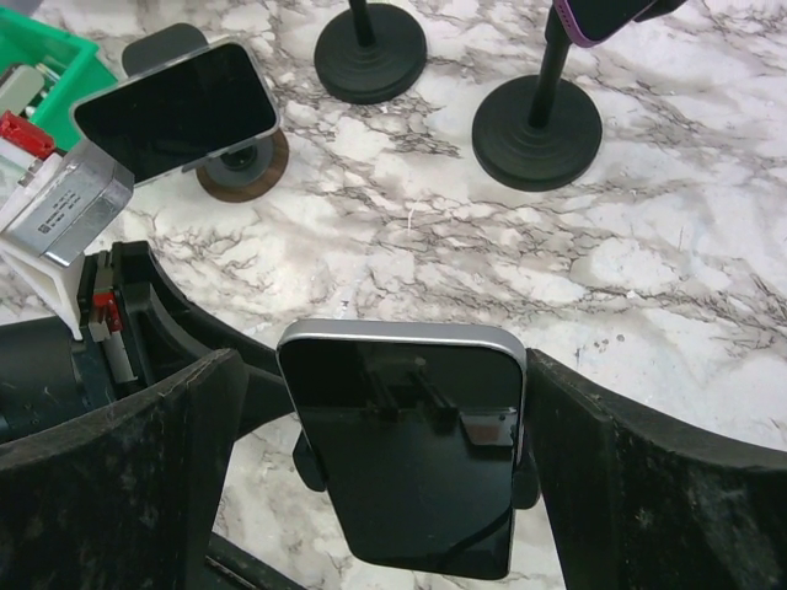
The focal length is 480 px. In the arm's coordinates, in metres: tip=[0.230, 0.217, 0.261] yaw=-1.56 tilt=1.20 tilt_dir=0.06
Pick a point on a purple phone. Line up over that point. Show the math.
Purple phone: at (592, 21)
Where the gripper would land: (378, 361)
Offset right in the image ≈ 0.093 m
Offset up in the image ≈ 0.158 m
Image right, in the arm's axes = (cos(yaw), sin(yaw)) = (cos(-1.56), sin(-1.56)) = (0.011, -1.000)
Image up, in the arm's axes = (-sin(yaw), cos(yaw)) = (1.000, 0.011)
Move = offset right · image right + offset up · image up = 0.093 · (0.011, -1.000) + 0.158 · (1.000, 0.011) = (0.159, -0.091) m
Target = tip + move = (0.230, 0.217) + (0.159, -0.091) = (0.389, 0.126) m
Length of the move = √(0.159² + (-0.091)²) = 0.183 m
Lined up already (within 0.02 m)? 0.183 ≥ 0.02, so no
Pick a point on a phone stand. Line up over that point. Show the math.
Phone stand: at (539, 148)
Where the gripper would land: (378, 361)
Offset right in the image ≈ 0.101 m
Offset up in the image ≈ 0.223 m
Image right, in the arm's axes = (cos(yaw), sin(yaw)) = (cos(-1.56), sin(-1.56)) = (0.011, -1.000)
Image up, in the arm's axes = (-sin(yaw), cos(yaw)) = (1.000, 0.011)
Move = offset right · image right + offset up · image up = 0.101 · (0.011, -1.000) + 0.223 · (1.000, 0.011) = (0.224, -0.099) m
Target = tip + move = (0.230, 0.217) + (0.224, -0.099) = (0.454, 0.118) m
Length of the move = √(0.224² + (-0.099)²) = 0.245 m
Lined up already (within 0.02 m)? 0.245 ≥ 0.02, so no
